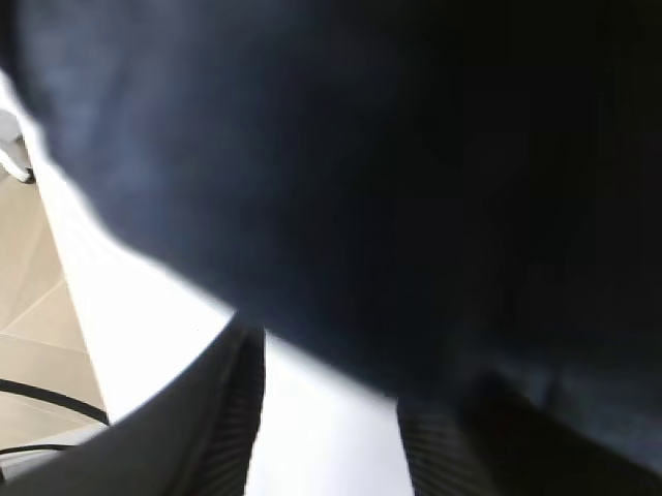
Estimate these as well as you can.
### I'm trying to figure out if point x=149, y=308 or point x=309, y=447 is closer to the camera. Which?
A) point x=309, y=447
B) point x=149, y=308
A) point x=309, y=447

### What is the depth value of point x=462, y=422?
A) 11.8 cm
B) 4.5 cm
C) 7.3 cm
C) 7.3 cm

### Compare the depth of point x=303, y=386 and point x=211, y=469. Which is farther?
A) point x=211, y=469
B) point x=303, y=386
B) point x=303, y=386

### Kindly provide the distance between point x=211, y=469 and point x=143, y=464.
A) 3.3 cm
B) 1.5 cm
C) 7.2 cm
B) 1.5 cm

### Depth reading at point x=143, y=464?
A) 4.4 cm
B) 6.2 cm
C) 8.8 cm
B) 6.2 cm

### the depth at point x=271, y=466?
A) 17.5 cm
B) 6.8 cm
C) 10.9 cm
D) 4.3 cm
A) 17.5 cm

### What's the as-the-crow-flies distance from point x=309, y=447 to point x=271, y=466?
1.5 cm

